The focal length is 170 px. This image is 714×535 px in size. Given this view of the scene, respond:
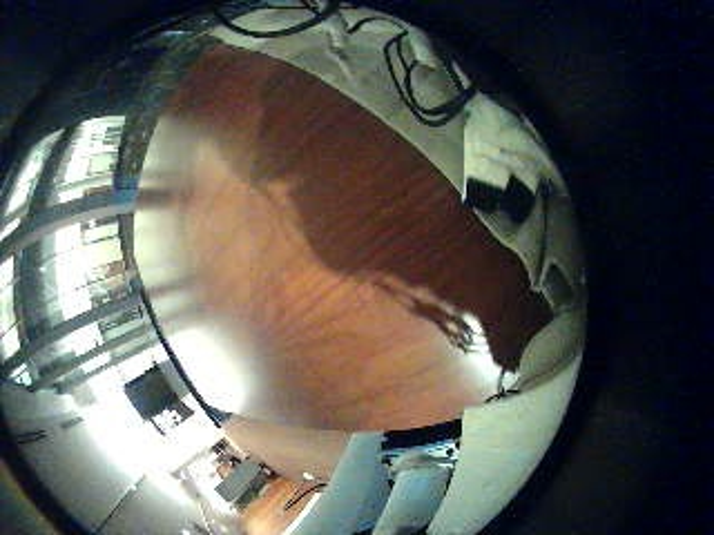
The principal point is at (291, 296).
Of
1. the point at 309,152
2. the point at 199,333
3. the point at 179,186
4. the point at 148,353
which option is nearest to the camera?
the point at 309,152

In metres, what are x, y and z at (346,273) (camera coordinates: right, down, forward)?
(0.032, -0.014, 0.092)

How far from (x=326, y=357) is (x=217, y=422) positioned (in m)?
0.886

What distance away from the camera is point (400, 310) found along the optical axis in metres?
0.081

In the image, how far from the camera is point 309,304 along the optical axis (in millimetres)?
113

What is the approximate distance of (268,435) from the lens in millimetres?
2047

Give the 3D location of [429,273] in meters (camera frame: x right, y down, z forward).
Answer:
(0.069, -0.012, 0.067)

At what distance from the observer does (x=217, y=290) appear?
0.173 metres

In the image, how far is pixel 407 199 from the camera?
0.203 feet

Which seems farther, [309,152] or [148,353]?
[148,353]

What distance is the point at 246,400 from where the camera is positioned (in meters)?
0.235

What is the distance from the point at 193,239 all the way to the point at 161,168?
6.96 inches

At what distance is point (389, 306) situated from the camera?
0.084 meters

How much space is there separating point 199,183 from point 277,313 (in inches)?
6.13

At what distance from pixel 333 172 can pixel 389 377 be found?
0.131m

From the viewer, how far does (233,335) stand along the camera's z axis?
18.4 cm

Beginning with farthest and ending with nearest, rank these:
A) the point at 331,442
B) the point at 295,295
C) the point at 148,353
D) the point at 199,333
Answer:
the point at 148,353 > the point at 331,442 > the point at 199,333 > the point at 295,295

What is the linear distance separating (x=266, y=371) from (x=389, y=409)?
12.3 centimetres

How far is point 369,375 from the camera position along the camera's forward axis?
103mm

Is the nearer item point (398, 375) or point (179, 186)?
point (398, 375)

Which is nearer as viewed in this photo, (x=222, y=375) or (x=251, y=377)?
(x=251, y=377)

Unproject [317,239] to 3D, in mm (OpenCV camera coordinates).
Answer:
(16, -34, 95)

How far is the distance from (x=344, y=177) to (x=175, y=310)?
1.151 feet
